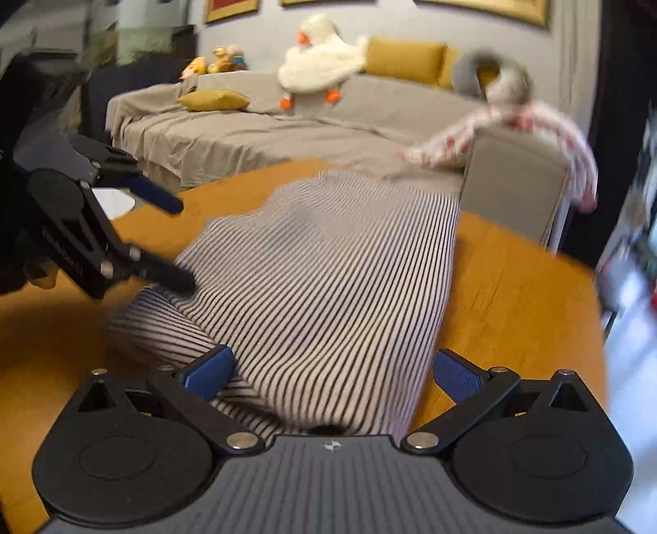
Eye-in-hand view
How much farther into the scene does point (392,47) lie than the wooden table at (513,287)? Report lengths in mm. Roughly is fine. Don't use digits. eight hundred fifty-eight millimetres
Is the distance from the camera to point (235,257) smaller than the distance from the camera to point (307,37)? yes
which of point (523,317) and point (180,109) does the camera see from farther away point (180,109)
I'm wondering how far point (392,47) is from the wooden table at (513,287). Report lengths in mm. Roughly is fine. Don't use digits. one thousand four hundred ten millimetres
I'd like to know the distance between point (235,257) and point (523,317). Report lengths in mm. Roughly is fine. Don't use digits. two hundred forty-eight millimetres
